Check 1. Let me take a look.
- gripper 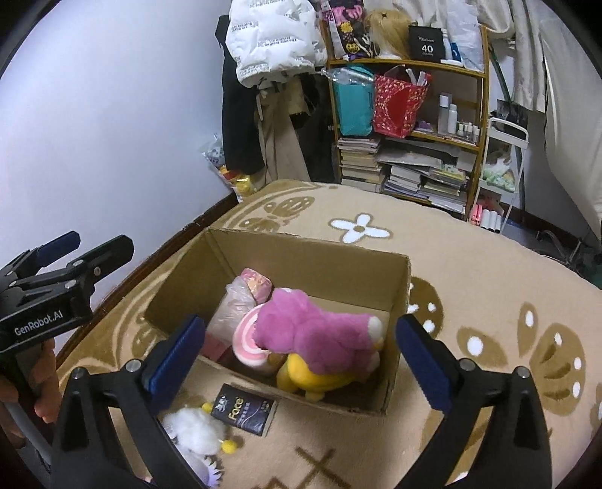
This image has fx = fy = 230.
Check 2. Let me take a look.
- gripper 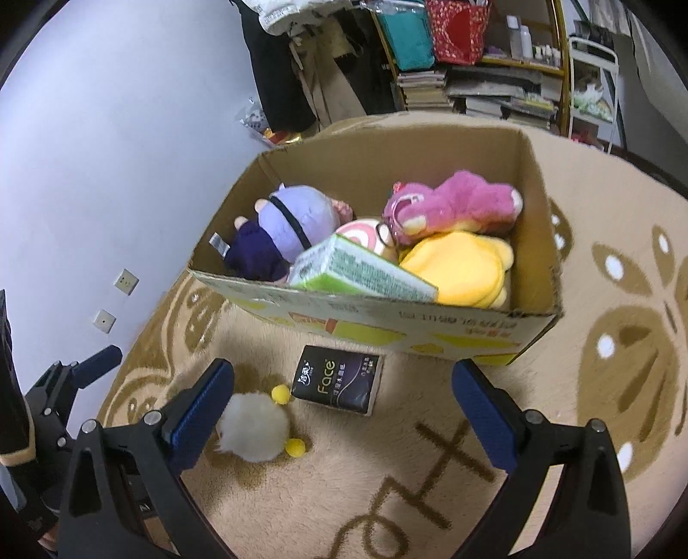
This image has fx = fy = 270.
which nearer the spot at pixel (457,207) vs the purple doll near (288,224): the spot at pixel (457,207)
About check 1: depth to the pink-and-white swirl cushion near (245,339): 23.0 cm
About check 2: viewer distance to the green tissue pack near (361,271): 13.0 cm
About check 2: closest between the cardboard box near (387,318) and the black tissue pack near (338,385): the cardboard box
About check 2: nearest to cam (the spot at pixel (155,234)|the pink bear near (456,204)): the pink bear near (456,204)
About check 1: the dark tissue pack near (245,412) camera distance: 19.9 cm
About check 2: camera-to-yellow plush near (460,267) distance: 17.2 cm
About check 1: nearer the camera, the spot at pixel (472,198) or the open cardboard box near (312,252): the open cardboard box near (312,252)
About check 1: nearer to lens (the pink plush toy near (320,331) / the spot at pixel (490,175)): the pink plush toy near (320,331)
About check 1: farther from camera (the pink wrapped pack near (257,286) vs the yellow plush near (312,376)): the pink wrapped pack
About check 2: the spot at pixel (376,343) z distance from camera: 20.1 cm
